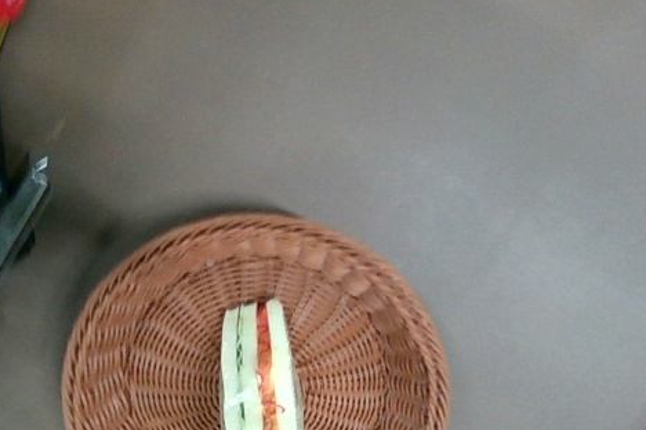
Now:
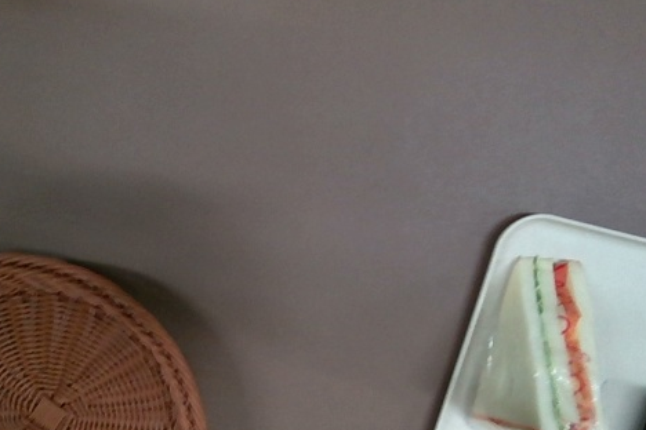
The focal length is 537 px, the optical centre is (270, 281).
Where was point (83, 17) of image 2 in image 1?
[451, 0]
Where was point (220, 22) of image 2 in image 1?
[583, 59]
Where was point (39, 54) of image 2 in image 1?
[389, 20]
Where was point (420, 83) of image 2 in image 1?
out of view
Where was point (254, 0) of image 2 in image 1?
[625, 50]
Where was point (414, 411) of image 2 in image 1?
out of view
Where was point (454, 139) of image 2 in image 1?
out of view
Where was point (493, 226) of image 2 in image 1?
out of view
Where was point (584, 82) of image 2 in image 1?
out of view
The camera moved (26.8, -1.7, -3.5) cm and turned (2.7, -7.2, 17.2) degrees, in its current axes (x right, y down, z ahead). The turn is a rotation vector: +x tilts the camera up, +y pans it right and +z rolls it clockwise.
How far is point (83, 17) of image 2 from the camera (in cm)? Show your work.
In image 1: (451, 0)
Lens distortion: small
Corrected for the turn = (451, 0) rotated by (-2.7, 7.2, -17.2) degrees = (432, -31)
Disparity in x = 432 − 83 = 349 px
Pixels from centre = 432 − 270 = 162 px
Depth = (focal length × move right − pixels from centre × move ahead) ÷ disparity = (537 × 26.8 − 162 × (-3.5)) ÷ 349 = (14391.6 − (-567)) ÷ 349 = 14958.6 ÷ 349 = 42.9 cm
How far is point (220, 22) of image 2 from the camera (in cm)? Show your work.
In image 1: (583, 59)
Lens distortion: small
Corrected for the turn = (583, 59) rotated by (-2.7, 7.2, -17.2) degrees = (588, -24)
Disparity in x = 588 − 220 = 368 px
Pixels from centre = 588 − 270 = 318 px
Depth = (focal length × move right − pixels from centre × move ahead) ÷ disparity = (537 × 26.8 − 318 × (-3.5)) ÷ 368 = (14391.6 − (-1113)) ÷ 368 = 15504.6 ÷ 368 = 42.1 cm
